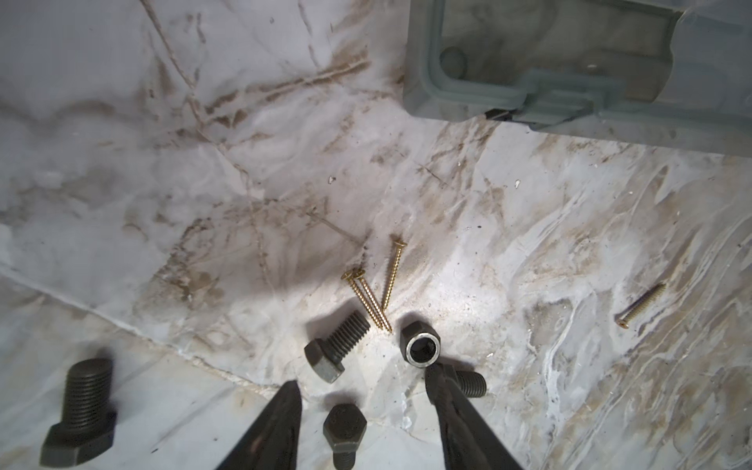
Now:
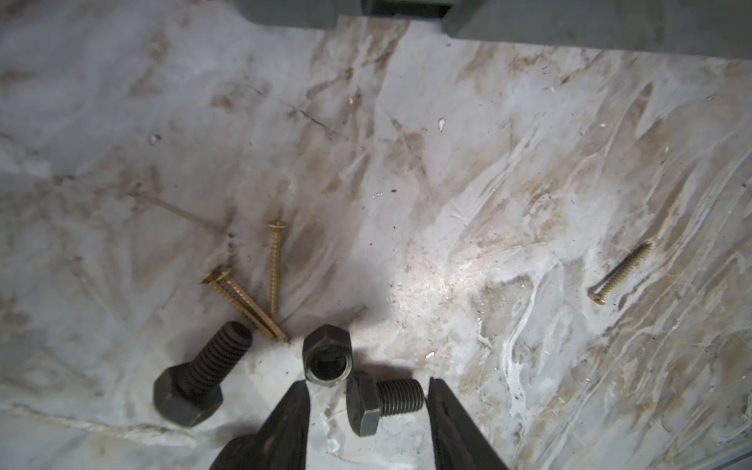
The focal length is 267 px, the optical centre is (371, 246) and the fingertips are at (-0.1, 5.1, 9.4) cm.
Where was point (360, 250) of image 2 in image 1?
[450, 267]
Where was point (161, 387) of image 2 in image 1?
[313, 352]
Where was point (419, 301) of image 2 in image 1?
[487, 310]
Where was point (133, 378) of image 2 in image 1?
[277, 347]
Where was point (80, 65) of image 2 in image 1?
[299, 132]
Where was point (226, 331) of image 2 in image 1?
[357, 316]
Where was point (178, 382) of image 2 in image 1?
[324, 350]
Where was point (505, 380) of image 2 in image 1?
[544, 384]
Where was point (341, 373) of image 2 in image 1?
[429, 358]
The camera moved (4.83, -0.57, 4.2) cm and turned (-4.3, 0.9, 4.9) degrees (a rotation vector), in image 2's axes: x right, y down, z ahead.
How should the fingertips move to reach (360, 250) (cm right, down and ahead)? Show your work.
Same point in image 1: (450, 267)
Lens distortion: small
Corrected for the turn = (450, 267) rotated by (4.3, -0.9, -4.9) degrees = (446, 240)
Shift in x = 446 − 360 = 86 px
Pixels from centre = 446 − 371 = 75 px
Depth = (focal length × move right − pixels from centre × move ahead) / shift = (267 × 4.83 − 75 × 4.2) / 86 = (1289.61 − 315) / 86 = 974.61 / 86 = 11.3 cm
Right of the camera = (x − centre x) × depth / focal length = (360 − 371) × 11.3 / 267 = -0.5 cm
Down from the camera = (y − centre y) × depth / focal length = (250 − 246) × 11.3 / 267 = 0.2 cm
Offset = (right, down, depth) − fingertips = (-0.5, 0.2, 11.3) − (-0.1, 5.1, 9.4) = (-0.4, -4.9, 1.9) cm
Between the fingers? no
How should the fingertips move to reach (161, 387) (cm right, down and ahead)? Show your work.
Same point in image 1: (313, 352)
Lens distortion: small
Corrected for the turn = (313, 352) rotated by (4.3, -0.9, -4.9) degrees = (318, 334)
Shift in x = 318 − 161 = 157 px
Pixels from centre = 318 − 371 = -53 px
Depth = (focal length × move right − pixels from centre × move ahead) / shift = (267 × 4.83 − (-53) × 4.2) / 157 = (1289.61 − (-222.6)) / 157 = 1512.21 / 157 = 9.6 cm
Right of the camera ≈ -7.6 cm
Down from the camera ≈ 4.7 cm
Offset = (right, down, depth) − fingertips = (-7.6, 4.7, 9.6) − (-0.1, 5.1, 9.4) = (-7.5, -0.4, 0.2) cm
Between the fingers? no
